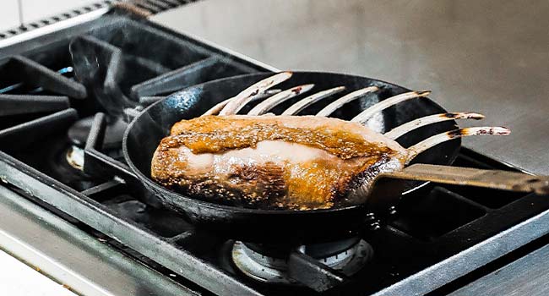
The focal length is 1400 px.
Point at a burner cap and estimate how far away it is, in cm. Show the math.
Position in the image: (280, 265)
Edge pixels: (235, 264), (372, 255)
Size in pixels = √((372 − 235)² + (264 − 255)²) = 137 px
Real size ≈ 11.0 cm
Depth = focal length × real size ÷ size in pixels = 1400 × 11.0 ÷ 137 = 112.4 cm
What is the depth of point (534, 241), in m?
1.126
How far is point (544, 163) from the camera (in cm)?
125.2
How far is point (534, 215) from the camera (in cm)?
111.3
